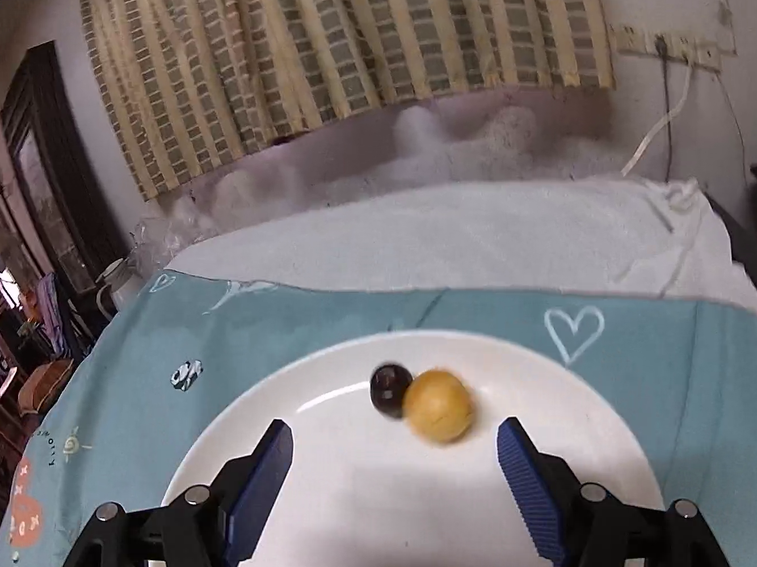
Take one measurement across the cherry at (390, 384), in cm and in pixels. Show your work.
Physical size ≈ 3.0 cm
Endpoints: (382, 414), (396, 364)
Size in pixels = √((396 − 382)² + (414 − 364)²) = 52 px
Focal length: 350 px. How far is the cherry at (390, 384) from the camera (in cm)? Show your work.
Depth = focal length × physical size ÷ size in pixels = 350 × 3.0 ÷ 52 = 20.2 cm
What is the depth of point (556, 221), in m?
0.310
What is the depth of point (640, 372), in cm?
16.6
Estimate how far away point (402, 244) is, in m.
0.368
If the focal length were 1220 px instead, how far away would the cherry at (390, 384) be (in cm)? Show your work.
Depth = focal length × physical size ÷ size in pixels = 1220 × 3.0 ÷ 52 = 70.4 cm
